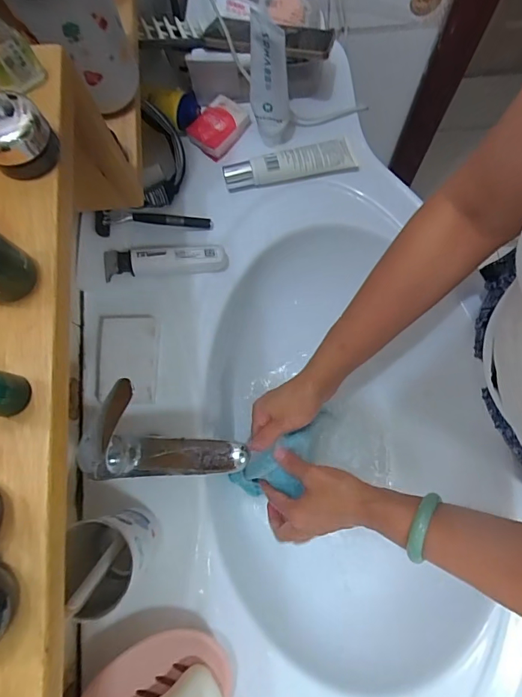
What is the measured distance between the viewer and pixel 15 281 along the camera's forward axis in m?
0.21

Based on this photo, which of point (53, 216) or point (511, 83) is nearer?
point (53, 216)

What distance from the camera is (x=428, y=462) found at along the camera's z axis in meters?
0.56

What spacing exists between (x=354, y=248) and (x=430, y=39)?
386mm

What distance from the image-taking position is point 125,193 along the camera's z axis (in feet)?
1.23

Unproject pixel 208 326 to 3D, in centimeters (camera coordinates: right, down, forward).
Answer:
(-6.7, -3.0, 56.2)

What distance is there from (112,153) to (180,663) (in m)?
0.47

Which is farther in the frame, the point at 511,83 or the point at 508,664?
the point at 511,83

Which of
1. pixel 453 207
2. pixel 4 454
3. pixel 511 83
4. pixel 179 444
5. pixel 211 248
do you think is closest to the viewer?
pixel 4 454

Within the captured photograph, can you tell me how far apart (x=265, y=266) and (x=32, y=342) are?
422 mm

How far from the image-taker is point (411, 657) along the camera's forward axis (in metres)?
0.48

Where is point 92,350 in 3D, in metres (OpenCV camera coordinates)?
(-0.198, 0.001, 0.528)

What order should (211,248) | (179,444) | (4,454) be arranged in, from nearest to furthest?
(4,454), (179,444), (211,248)

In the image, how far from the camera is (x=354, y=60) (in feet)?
2.23

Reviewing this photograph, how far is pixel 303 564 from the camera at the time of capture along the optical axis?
1.866 feet

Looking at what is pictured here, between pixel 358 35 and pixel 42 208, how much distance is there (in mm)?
647

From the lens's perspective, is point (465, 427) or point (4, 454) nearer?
point (4, 454)

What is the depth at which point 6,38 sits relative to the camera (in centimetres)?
21.9

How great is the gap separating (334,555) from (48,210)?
1.746 ft

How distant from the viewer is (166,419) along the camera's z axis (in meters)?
0.52

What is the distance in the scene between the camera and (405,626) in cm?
50.6

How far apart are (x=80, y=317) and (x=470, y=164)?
0.46 metres

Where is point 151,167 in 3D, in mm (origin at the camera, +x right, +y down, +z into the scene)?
(-143, -240, 569)
